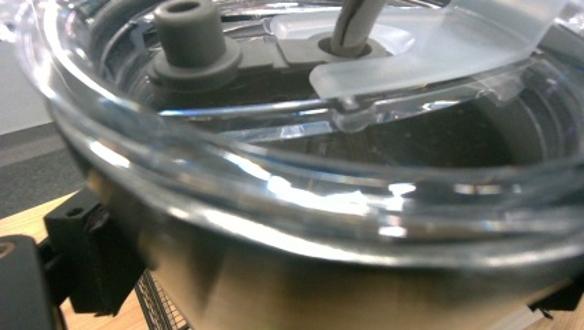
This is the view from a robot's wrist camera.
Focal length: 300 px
What's the straight distance from the surface at (x=14, y=187) over to the surface at (x=11, y=99)? Measure in m. Answer in a sentence. The 3D distance between the surface at (x=14, y=187) and the surface at (x=11, y=99) comes to 0.41 m.
does the camera sit more than 3 m from the surface at (x=14, y=187)
(Y/N) N
How far is the surface at (x=15, y=94) from the surface at (x=142, y=310)? Measure in m. Answer in a sentence. As the crow flies, the surface at (x=15, y=94) to the surface at (x=142, y=310) is 1.55 m.
how far the surface at (x=25, y=222) from the surface at (x=42, y=183)
Measure in m. Reply in plain English. Straight-line distance, the surface at (x=25, y=222) to the surface at (x=42, y=183): 1.13 m.
Distance from camera to the surface at (x=66, y=161) minus distance to the surface at (x=142, y=310): what is it? Measure in m. Answer in a sentence. Taking the surface at (x=142, y=310) as the reference, the surface at (x=66, y=161) is farther away by 1.05 m.
